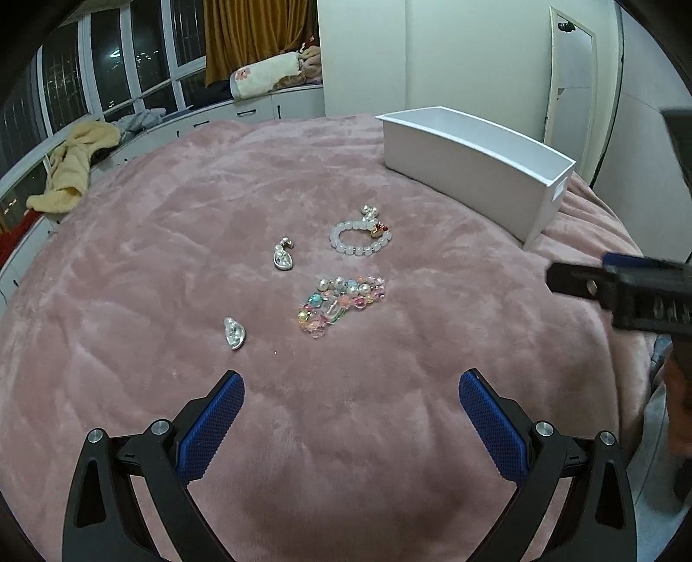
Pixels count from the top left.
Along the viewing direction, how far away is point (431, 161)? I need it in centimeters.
34.0 centimeters.
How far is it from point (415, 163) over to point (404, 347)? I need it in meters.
0.301 meters.
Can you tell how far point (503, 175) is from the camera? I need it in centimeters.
25.2 centimeters.
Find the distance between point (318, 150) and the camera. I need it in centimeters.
47.3 centimeters.
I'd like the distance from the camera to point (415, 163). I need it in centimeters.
36.8 centimeters.
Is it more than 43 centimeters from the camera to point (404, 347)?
No.
